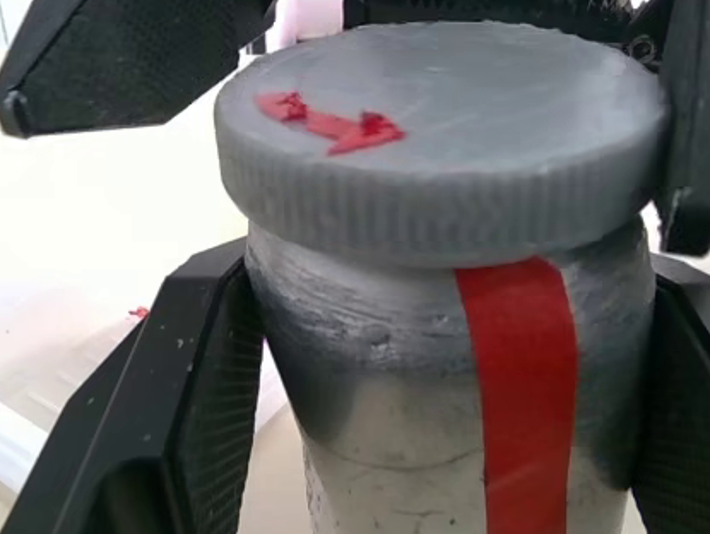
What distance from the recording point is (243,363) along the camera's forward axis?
8.5cm

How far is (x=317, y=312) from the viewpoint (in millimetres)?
71

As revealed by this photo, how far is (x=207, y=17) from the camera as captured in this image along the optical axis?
0.10 metres

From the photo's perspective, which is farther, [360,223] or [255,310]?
[255,310]

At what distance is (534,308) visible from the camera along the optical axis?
2.49 inches

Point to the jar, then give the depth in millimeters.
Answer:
(418,490), 75 millimeters

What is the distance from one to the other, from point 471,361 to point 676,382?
0.03m

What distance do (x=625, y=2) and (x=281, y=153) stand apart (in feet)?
0.31

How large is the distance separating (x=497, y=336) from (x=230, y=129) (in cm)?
3.4

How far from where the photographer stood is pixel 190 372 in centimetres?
6.9

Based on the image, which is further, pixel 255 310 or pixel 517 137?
pixel 255 310

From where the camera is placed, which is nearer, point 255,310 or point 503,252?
point 503,252

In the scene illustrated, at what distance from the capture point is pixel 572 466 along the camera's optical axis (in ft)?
0.24

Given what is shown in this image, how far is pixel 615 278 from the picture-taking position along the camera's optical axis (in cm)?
6.7

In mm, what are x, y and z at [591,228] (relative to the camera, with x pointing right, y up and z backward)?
(22, 4, -61)

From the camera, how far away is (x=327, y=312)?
0.228 ft

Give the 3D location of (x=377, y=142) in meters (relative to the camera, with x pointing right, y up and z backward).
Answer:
(0.002, 0.012, -0.063)

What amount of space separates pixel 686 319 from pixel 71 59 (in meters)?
0.07
